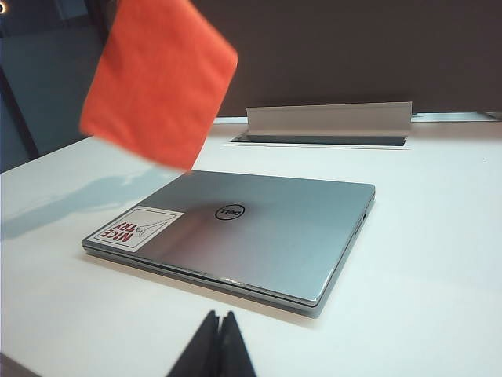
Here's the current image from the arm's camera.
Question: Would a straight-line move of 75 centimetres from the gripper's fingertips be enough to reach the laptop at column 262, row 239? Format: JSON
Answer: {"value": true}

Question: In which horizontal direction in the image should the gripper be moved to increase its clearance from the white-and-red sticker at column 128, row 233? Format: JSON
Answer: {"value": "right"}

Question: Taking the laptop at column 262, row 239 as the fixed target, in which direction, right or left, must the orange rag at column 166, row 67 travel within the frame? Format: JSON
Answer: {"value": "right"}

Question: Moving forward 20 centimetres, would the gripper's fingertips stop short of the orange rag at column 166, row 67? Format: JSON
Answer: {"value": true}

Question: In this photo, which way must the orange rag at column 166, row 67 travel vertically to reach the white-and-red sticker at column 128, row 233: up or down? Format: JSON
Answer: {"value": "down"}

